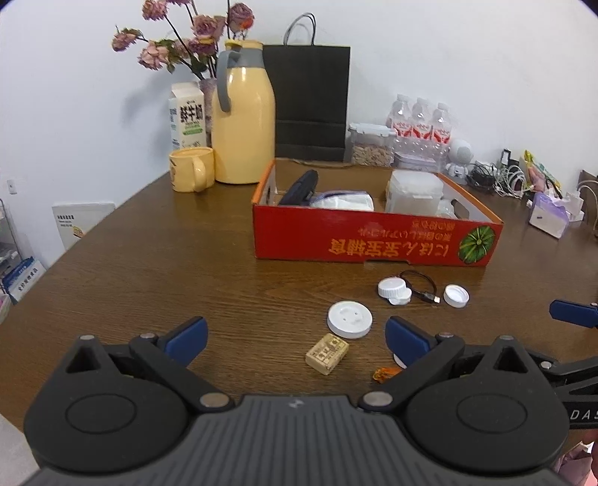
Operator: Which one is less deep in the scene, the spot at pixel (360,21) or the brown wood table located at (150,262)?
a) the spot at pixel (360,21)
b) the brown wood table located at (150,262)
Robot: b)
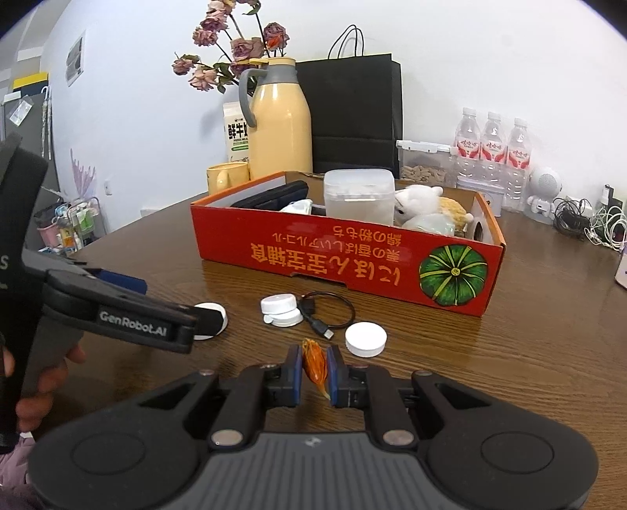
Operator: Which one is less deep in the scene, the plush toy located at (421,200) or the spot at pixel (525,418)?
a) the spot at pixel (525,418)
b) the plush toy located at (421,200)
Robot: a)
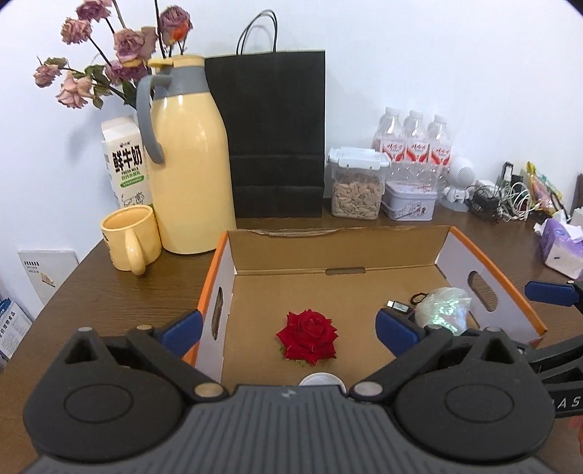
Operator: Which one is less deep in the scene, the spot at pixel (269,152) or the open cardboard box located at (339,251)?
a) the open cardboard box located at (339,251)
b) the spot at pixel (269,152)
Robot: a)
